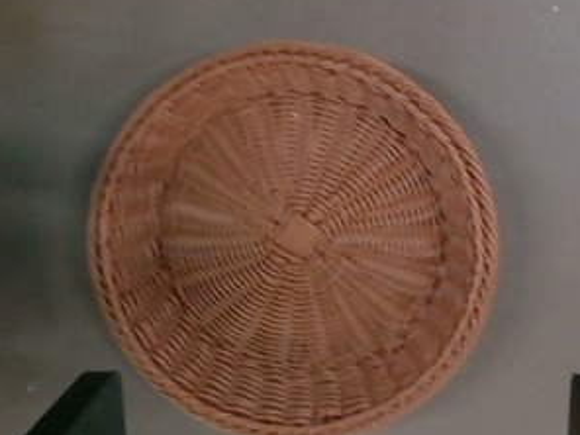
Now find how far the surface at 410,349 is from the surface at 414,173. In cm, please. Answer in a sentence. It comes to 13.2 centimeters.
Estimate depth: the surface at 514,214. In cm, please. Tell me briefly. 57.2 centimeters from the camera.
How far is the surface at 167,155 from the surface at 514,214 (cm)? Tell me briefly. roughly 26.6 centimeters
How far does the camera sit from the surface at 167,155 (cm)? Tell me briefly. Looks like 58.5 centimeters.
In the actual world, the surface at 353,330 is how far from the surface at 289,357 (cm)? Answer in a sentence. It comes to 5.5 centimeters.
